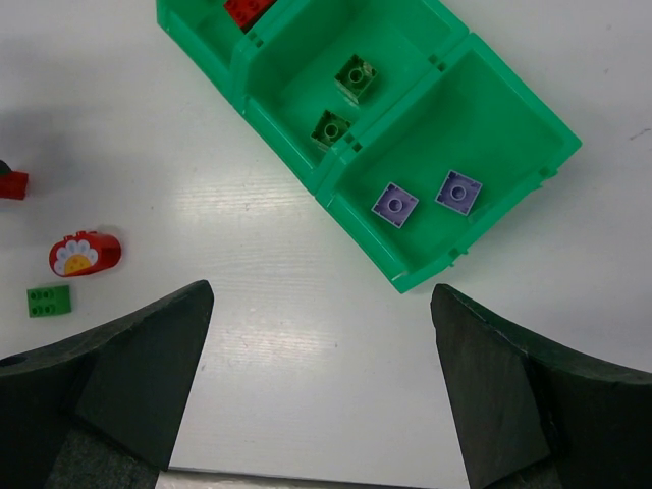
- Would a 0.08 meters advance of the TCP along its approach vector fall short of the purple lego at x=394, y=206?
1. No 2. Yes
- 2
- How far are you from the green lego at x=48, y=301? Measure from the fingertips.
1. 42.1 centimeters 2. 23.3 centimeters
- 1
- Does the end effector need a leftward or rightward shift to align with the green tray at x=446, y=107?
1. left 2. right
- 2
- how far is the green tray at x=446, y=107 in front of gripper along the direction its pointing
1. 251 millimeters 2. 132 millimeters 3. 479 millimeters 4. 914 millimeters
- 1
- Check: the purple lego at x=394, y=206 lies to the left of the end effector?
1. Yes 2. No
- 2
